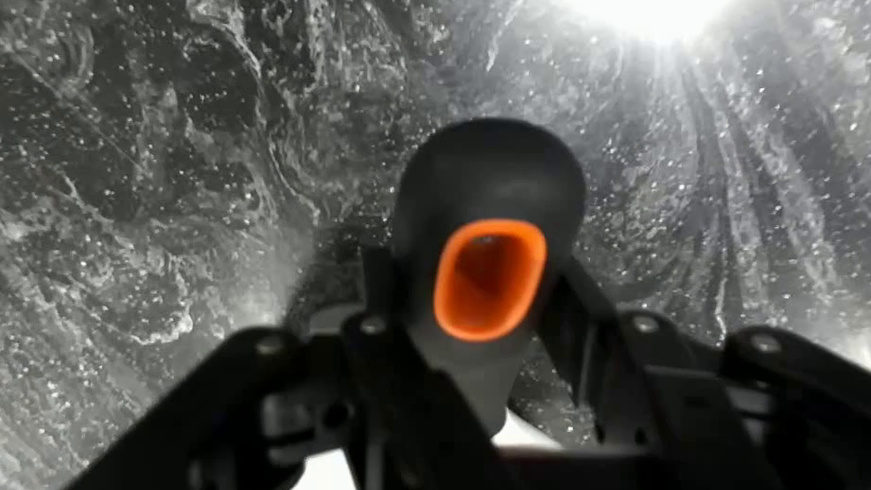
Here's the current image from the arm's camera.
The real-world width of the orange-lined hollow seen at (495, 253) is close to 22mm.
The orange-lined hollow seen at (495, 253) lies at roughly 149mm from the camera.
